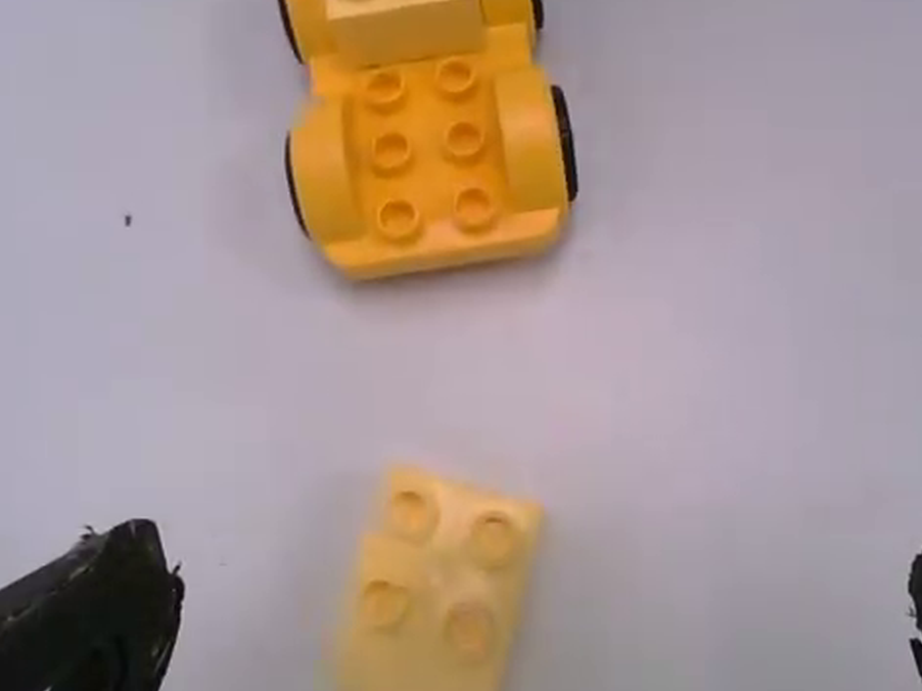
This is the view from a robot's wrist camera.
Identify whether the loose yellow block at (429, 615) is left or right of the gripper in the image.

left

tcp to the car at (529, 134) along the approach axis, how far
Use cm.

approx. 8.3 centimeters

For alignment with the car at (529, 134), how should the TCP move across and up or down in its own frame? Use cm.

0.1 centimeters left, 3.3 centimeters up

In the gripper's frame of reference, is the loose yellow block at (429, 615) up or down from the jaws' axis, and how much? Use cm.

4.1 centimeters down

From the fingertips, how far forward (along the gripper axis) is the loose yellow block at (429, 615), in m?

approx. 0.028 meters

